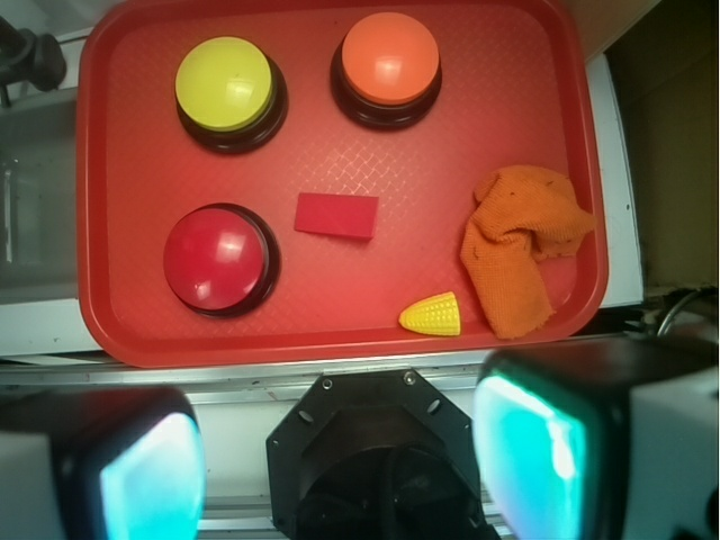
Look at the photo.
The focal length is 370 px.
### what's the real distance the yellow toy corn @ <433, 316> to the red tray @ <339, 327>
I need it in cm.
About 7.2 cm.

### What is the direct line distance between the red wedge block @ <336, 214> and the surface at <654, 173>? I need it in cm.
roughly 26.9 cm

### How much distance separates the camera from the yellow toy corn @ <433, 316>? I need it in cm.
Roughly 27.7 cm from the viewpoint.

